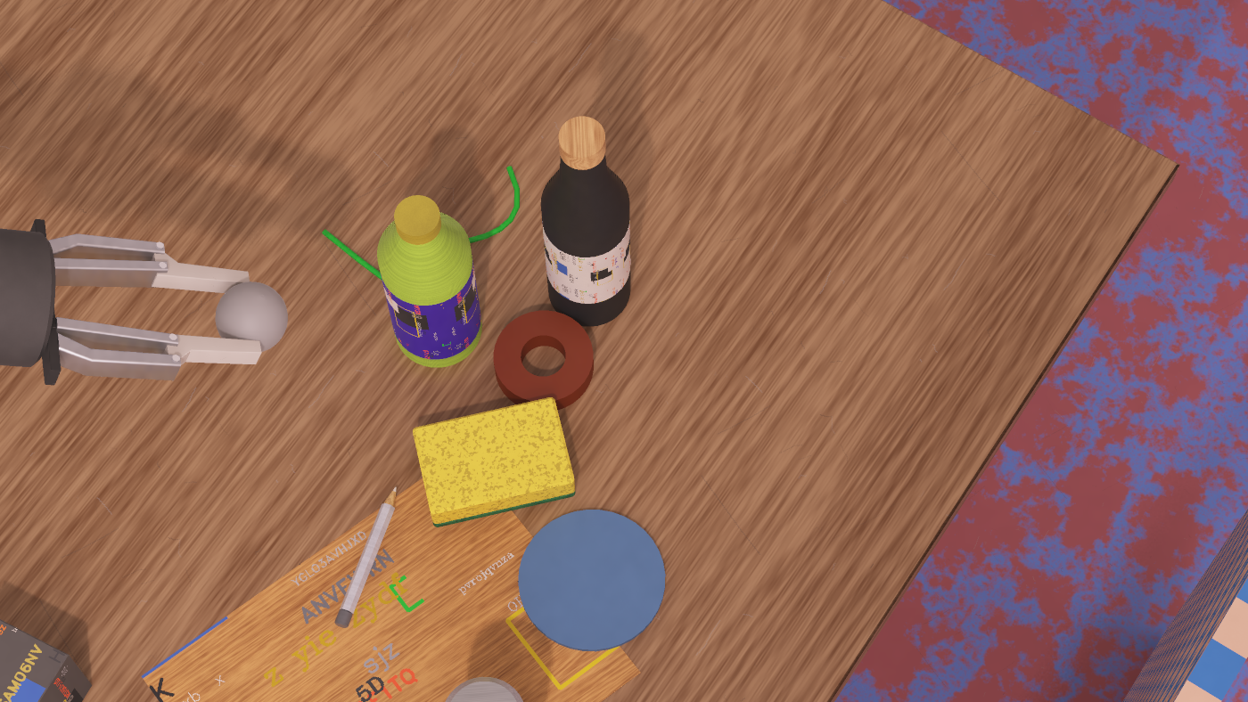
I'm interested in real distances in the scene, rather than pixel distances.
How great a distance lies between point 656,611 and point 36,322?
507mm

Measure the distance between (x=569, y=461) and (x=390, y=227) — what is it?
0.670 feet

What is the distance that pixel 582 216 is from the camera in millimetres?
1611

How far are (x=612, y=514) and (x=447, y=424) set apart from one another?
13.1cm

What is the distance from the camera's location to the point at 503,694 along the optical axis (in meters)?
1.508

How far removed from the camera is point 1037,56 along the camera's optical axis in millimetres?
2880

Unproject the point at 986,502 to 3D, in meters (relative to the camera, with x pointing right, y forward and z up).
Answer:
(0.396, 2.657, -0.166)

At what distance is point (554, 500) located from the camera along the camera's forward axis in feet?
5.574

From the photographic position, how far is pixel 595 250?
1.642 m

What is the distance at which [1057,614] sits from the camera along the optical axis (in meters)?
2.605

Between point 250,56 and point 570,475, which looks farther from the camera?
point 250,56

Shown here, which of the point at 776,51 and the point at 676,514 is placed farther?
the point at 776,51

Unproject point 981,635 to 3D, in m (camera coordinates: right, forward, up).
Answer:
(0.381, 2.597, -0.304)

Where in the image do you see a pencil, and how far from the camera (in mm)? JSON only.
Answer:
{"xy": [365, 561], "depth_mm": 1675}

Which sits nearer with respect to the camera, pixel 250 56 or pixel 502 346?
pixel 502 346

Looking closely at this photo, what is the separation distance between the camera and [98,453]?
1.719 metres

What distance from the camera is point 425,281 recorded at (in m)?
1.622

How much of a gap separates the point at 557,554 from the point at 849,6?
0.493m
